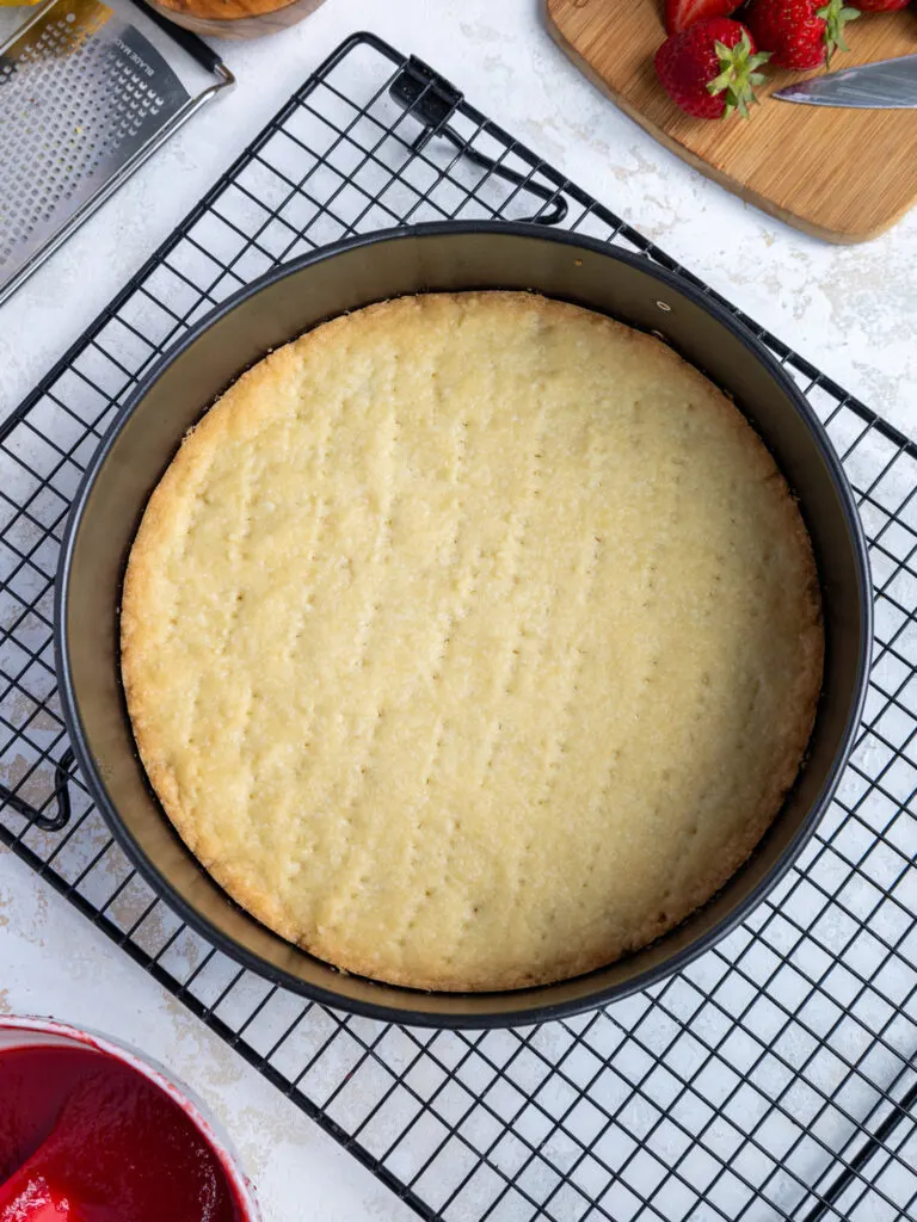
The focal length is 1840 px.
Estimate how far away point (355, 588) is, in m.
0.59
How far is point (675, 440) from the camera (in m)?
0.59
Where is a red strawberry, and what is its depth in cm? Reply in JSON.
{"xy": [711, 68], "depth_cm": 59.9}
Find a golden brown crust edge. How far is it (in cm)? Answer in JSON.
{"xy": [263, 899], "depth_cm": 58.5}
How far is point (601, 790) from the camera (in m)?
0.57
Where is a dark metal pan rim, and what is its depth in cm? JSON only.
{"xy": [475, 998], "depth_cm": 57.2}
